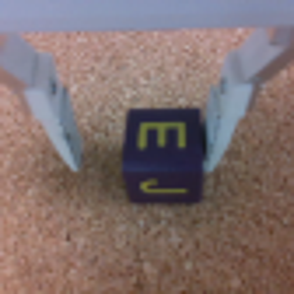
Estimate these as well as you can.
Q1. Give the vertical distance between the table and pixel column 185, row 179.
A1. About 2.6 cm.

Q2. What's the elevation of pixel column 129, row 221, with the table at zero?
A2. About 0.0 cm.

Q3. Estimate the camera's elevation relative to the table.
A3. About 17.1 cm.

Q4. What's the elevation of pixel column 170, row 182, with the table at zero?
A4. About 2.3 cm.

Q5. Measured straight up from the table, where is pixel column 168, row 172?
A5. About 2.7 cm.

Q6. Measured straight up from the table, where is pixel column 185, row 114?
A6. About 2.9 cm.

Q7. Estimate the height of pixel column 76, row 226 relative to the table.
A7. About 0.0 cm.

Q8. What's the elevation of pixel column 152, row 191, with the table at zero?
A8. About 1.5 cm.

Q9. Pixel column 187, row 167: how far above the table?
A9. About 3.2 cm.

